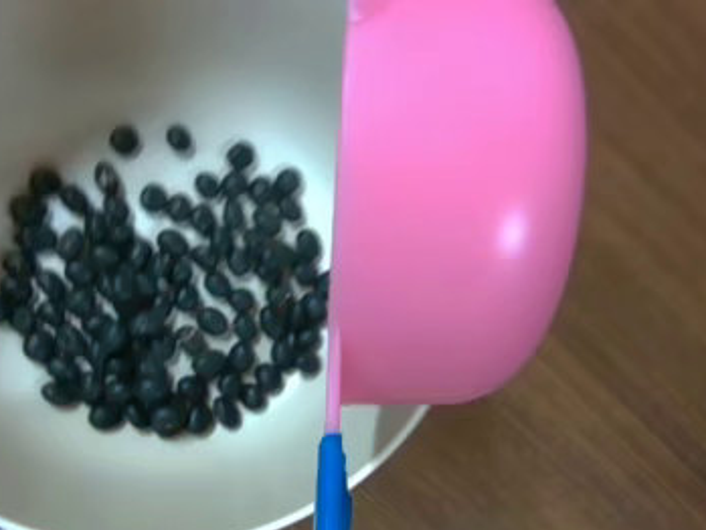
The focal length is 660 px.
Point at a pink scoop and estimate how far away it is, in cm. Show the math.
Location: (460, 154)
Edges: (337, 197), (579, 207)
Apparent size = sqrt((579 - 337)^2 + (207 - 197)^2) = 242 px
True size ≈ 3.5 cm
Distance from the camera = focal length * true size / apparent size = 660 * 3.5 / 242 = 9.5 cm
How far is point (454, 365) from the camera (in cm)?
10.4
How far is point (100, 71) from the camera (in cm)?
21.3
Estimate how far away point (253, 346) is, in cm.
23.3
